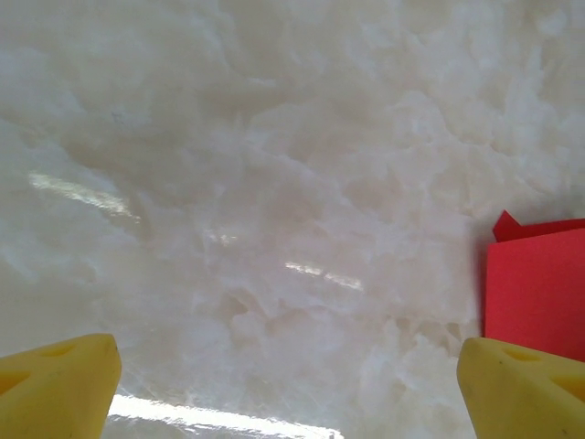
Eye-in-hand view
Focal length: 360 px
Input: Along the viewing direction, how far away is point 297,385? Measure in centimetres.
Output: 18.5 centimetres
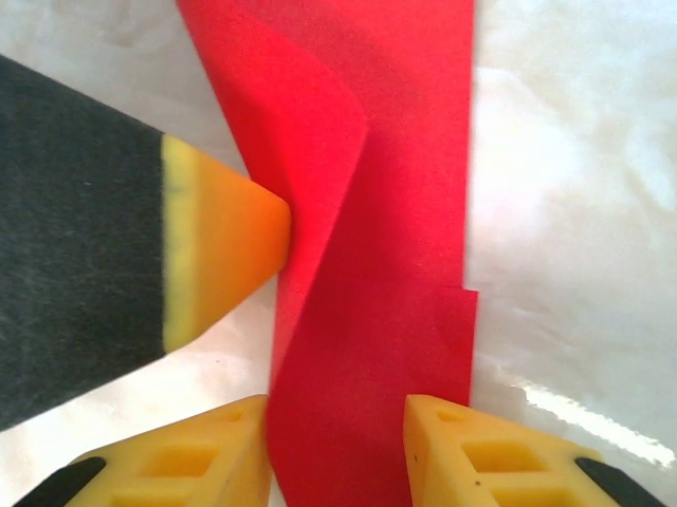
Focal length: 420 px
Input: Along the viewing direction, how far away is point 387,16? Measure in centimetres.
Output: 10.5 centimetres
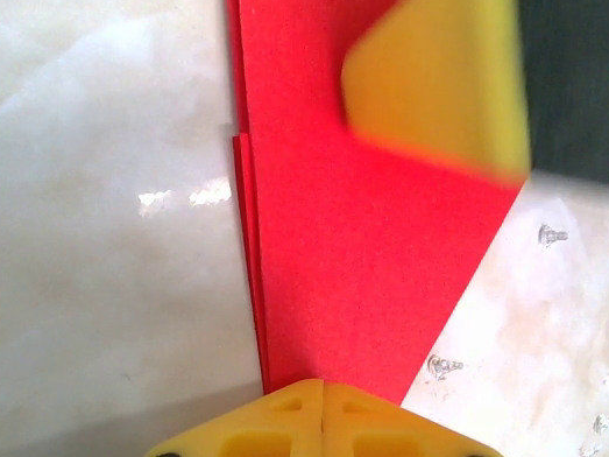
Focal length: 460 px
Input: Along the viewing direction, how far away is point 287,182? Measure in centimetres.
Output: 8.9 centimetres
